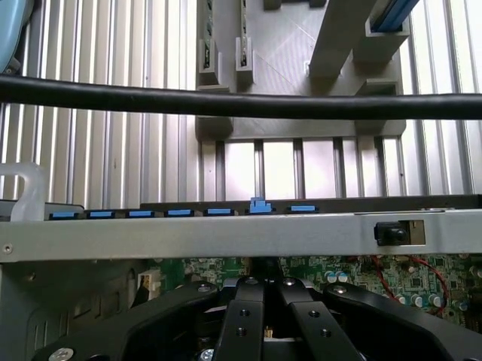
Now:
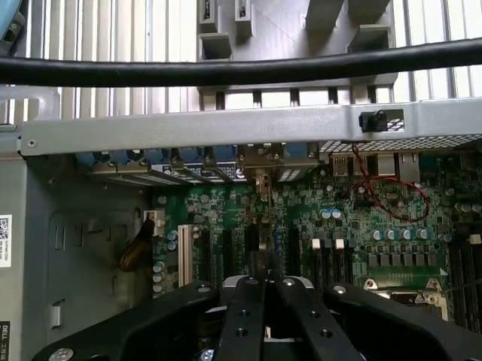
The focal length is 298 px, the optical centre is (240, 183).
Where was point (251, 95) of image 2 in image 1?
[252, 144]
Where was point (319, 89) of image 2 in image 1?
[323, 140]
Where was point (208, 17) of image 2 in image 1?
[208, 66]
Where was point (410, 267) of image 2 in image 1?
hidden
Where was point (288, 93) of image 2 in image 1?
[290, 143]
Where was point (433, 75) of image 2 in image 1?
[443, 128]
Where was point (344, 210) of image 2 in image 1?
[351, 273]
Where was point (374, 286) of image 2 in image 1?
hidden
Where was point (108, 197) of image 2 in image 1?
[99, 269]
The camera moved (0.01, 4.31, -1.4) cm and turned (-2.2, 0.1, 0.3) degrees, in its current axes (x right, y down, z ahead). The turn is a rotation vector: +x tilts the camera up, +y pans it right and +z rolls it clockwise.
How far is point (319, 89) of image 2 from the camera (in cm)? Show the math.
Match in image 1: (323, 140)
Lens distortion: small
With the camera's turn undone = (323, 140) rotated by (2.2, -0.1, -0.3) degrees = (323, 128)
Disparity in y = 128 − 89 = 39 px
Pixels from centre = 128 − 183 = -55 px
Depth = (focal length × move down − pixels from centre × move ahead) / disparity = (298 × 4.31 − (-55) × (-1.4)) / 39 = (1284.38 − 77) / 39 = 1207.38 / 39 = 31.0 cm
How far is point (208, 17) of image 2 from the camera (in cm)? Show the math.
Match in image 1: (208, 66)
Lens distortion: small
With the camera's turn undone = (208, 66) rotated by (2.2, -0.1, -0.3) degrees = (206, 53)
Disparity in y = 53 − 17 = 36 px
Pixels from centre = 53 − 183 = -130 px
Depth = (focal length × move down − pixels from centre × move ahead) / disparity = (298 × 4.31 − (-130) × (-1.4)) / 36 = (1284.38 − 182) / 36 = 1102.38 / 36 = 30.6 cm
